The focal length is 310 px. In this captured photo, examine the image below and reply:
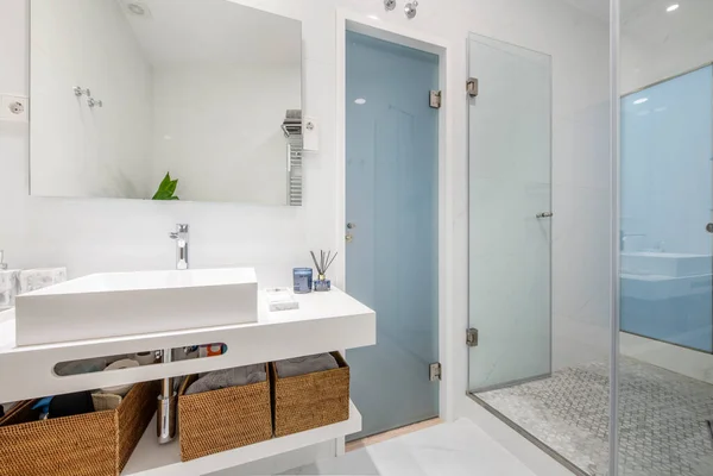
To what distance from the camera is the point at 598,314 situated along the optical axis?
2.02 meters

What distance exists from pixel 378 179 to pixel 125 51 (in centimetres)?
117

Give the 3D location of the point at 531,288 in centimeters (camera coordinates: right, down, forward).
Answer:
(108, 31, 192)

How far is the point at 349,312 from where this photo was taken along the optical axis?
0.96 meters

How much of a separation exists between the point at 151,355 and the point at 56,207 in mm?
594

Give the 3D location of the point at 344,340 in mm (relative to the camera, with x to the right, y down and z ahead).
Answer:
(-37, 303, 914)

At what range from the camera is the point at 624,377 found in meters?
1.26

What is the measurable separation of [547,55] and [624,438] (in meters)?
2.07

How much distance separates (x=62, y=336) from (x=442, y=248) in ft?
5.04

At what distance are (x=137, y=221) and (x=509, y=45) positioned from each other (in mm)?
2119

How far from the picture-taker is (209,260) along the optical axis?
122 cm

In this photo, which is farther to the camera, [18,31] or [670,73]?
[670,73]

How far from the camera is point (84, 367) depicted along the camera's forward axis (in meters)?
0.88

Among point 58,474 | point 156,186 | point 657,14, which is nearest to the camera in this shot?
point 58,474

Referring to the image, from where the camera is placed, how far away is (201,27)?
1197 mm

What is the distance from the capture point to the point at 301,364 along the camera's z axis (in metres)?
1.05

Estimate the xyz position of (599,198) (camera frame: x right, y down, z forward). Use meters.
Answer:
(1.57, -0.26, 2.00)

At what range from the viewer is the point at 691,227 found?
1.30m

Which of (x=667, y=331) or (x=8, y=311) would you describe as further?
(x=667, y=331)

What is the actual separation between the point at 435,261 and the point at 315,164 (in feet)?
2.92

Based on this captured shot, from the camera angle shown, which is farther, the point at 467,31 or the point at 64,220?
the point at 467,31

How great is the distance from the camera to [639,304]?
134cm

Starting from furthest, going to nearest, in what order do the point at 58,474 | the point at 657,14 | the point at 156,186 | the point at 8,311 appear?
the point at 657,14
the point at 156,186
the point at 8,311
the point at 58,474
